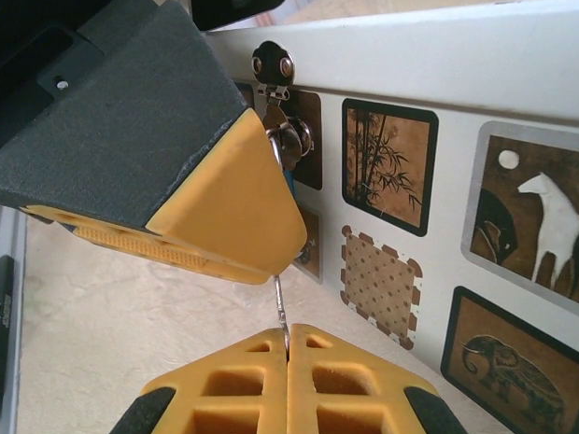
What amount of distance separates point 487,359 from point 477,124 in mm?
50

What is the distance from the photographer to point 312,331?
0.088 m

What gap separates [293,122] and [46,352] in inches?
11.87

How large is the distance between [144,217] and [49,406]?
0.260m

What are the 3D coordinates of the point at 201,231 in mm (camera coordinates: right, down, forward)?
(-20, 3, 82)

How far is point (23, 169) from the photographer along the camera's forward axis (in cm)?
7.3

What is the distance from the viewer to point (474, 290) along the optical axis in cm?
7.4

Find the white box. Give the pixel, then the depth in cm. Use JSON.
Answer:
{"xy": [476, 56], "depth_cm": 5.9}

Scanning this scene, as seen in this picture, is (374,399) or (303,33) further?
(303,33)

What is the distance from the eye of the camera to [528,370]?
71 millimetres

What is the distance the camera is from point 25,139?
74 millimetres

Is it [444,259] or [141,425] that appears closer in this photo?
[141,425]

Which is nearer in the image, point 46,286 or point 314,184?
point 314,184

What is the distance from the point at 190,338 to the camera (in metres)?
0.247

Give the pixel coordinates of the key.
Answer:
(281,303)

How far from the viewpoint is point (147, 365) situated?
0.245m

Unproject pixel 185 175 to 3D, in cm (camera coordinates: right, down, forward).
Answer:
(-2.3, -0.9, 8.0)

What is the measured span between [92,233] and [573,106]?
0.117 m

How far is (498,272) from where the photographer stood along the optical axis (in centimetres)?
6.9

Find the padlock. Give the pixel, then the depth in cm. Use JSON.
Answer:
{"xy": [289, 147], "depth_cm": 11.1}
